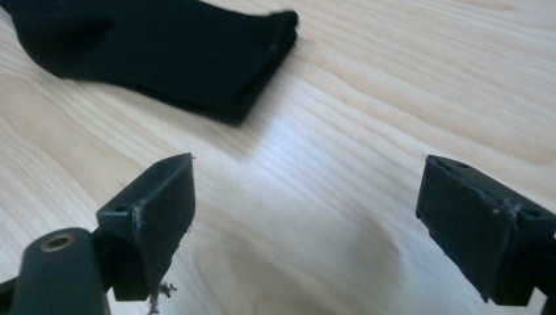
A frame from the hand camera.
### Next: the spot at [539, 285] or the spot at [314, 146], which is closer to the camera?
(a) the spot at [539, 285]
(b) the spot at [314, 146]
(a)

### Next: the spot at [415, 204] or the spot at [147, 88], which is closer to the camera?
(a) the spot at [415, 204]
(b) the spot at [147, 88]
(a)

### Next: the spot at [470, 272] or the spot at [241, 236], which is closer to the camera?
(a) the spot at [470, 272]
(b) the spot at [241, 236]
(a)

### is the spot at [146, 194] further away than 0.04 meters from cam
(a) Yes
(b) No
(a)

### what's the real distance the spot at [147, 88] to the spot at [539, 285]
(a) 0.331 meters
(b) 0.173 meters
(b)

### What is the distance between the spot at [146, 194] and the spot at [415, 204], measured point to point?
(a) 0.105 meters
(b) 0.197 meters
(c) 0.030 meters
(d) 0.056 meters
(a)

